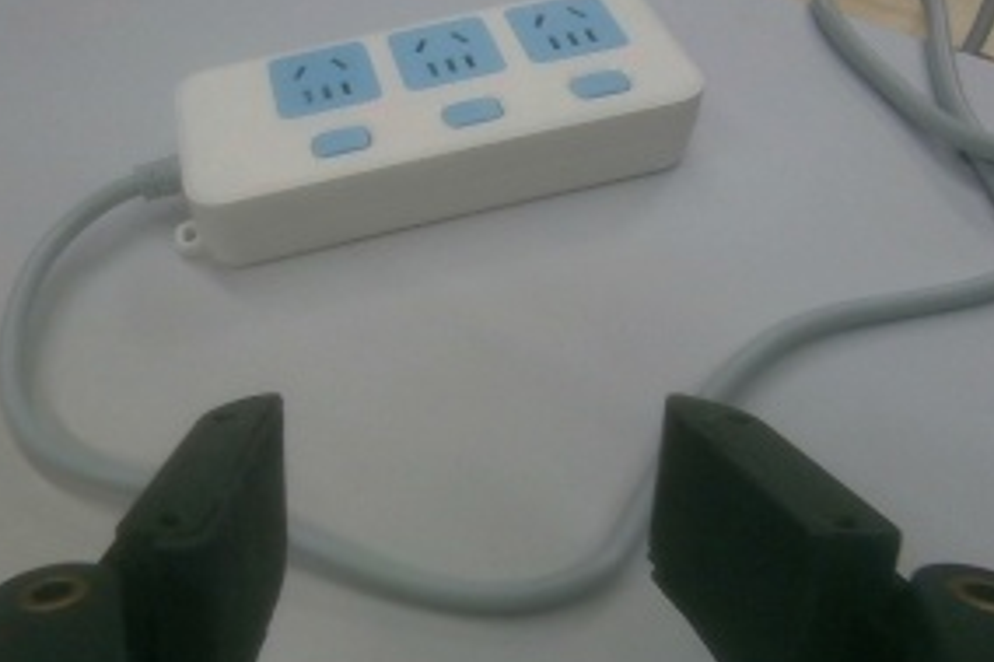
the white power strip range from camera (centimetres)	23.6
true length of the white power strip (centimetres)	16.3
